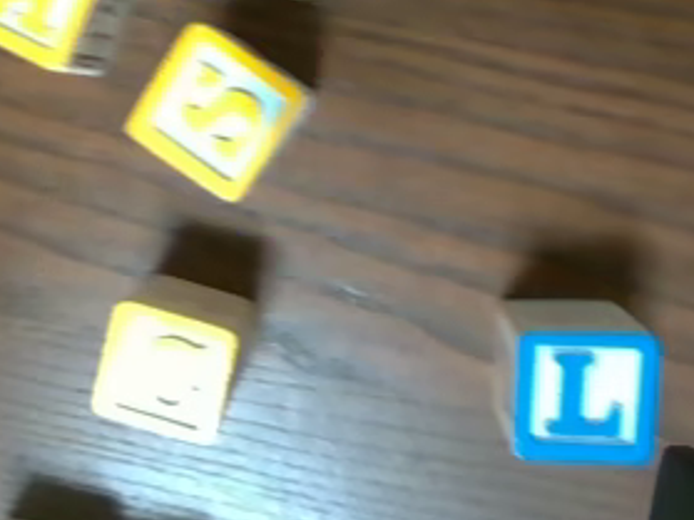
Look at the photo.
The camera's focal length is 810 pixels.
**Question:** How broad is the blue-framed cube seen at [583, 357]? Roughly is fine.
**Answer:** Maybe 3 cm.

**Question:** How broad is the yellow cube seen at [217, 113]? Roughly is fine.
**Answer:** Maybe 3 cm.

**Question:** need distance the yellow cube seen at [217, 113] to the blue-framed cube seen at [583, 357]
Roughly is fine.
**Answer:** 10 cm

